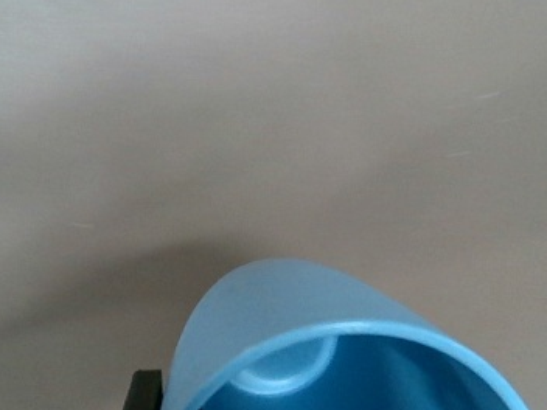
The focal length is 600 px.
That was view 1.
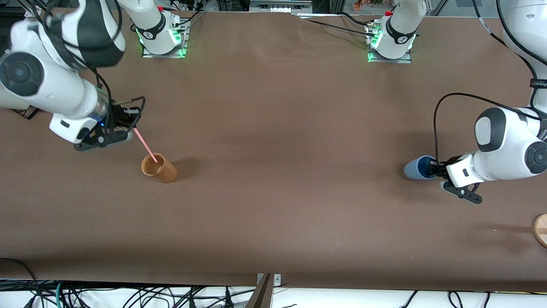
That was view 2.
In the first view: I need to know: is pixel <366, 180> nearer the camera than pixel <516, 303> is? yes
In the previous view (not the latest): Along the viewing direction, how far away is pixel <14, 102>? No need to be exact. ~24 centimeters
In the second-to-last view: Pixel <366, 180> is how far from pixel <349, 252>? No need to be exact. ~4 centimeters
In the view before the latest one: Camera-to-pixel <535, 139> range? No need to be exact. ~32 centimeters
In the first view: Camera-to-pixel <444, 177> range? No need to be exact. ~31 centimeters
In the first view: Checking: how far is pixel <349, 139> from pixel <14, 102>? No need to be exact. ~15 centimeters
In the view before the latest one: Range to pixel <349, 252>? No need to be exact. ~30 centimeters
